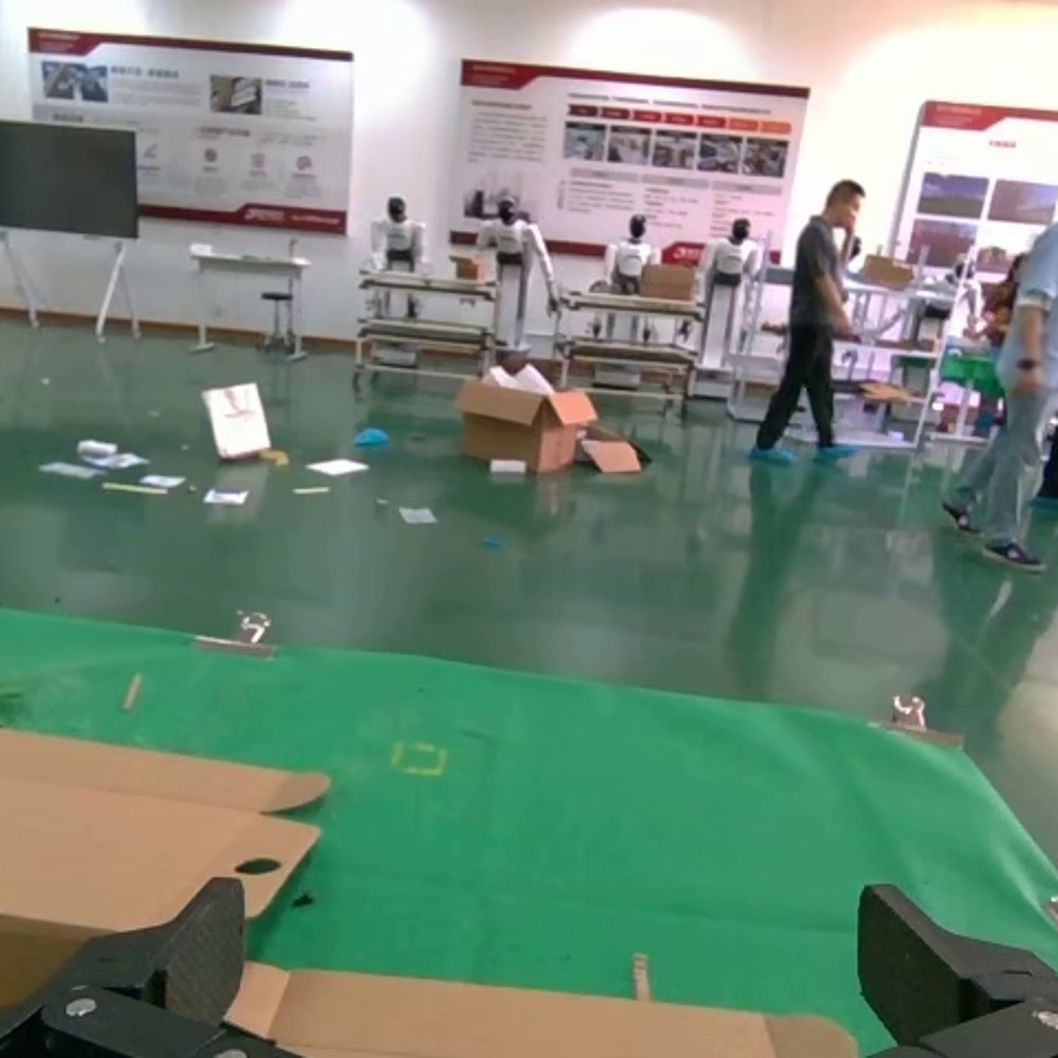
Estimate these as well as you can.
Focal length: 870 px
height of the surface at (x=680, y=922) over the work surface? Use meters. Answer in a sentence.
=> Relative to the work surface, the height of the surface at (x=680, y=922) is 0.000 m.
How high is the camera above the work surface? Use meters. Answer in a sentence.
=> The camera is 0.357 m above the work surface.
